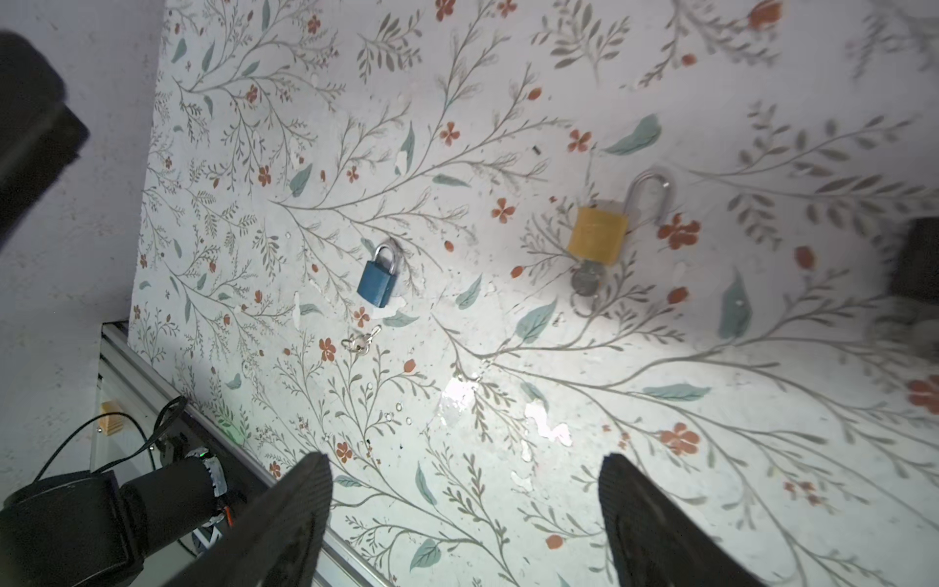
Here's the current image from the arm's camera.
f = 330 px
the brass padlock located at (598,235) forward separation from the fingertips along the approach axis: 3.9 inches
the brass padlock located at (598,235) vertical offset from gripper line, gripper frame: up by 1.3 inches
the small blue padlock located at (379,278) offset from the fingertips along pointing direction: 5.9 inches
